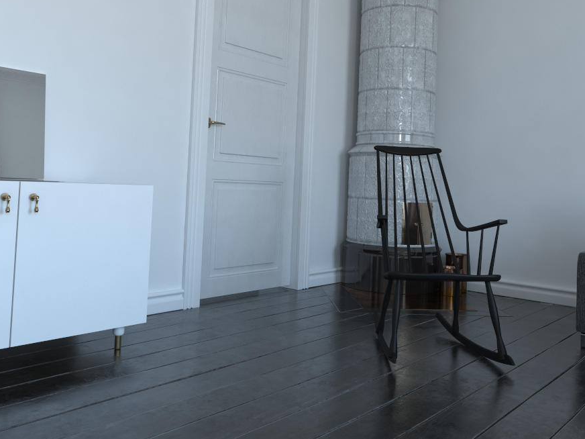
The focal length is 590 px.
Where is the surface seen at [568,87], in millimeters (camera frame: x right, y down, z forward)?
(1953, -929, 4088)

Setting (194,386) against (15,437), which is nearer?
(15,437)

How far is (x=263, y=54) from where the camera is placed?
13.2 feet

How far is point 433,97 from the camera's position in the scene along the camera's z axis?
4.47 m

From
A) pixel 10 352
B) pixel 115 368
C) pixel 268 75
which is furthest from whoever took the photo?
pixel 268 75

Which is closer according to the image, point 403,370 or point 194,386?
point 194,386

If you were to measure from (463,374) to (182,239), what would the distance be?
5.80 ft

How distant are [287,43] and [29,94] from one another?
6.56 feet

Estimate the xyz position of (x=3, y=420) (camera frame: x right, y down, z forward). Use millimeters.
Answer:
(-889, 614, 1903)

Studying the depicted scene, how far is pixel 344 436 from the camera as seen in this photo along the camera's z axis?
1.89 metres

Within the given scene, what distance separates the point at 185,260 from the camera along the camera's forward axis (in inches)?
139

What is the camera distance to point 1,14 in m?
2.62

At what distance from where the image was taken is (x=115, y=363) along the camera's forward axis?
2.50 metres

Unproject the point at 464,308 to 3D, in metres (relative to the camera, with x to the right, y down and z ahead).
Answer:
(1.12, 0.57, 3.91)

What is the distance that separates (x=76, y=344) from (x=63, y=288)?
0.48 meters

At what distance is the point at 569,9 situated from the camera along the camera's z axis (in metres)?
4.06

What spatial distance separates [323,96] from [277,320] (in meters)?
1.88

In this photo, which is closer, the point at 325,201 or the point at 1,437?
the point at 1,437

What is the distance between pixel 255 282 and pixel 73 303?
5.94 ft

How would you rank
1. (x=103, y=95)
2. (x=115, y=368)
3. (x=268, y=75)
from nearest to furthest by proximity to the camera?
1. (x=115, y=368)
2. (x=103, y=95)
3. (x=268, y=75)

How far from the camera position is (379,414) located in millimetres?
2073

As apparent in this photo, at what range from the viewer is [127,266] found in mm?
2601

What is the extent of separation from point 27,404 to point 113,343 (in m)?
0.76
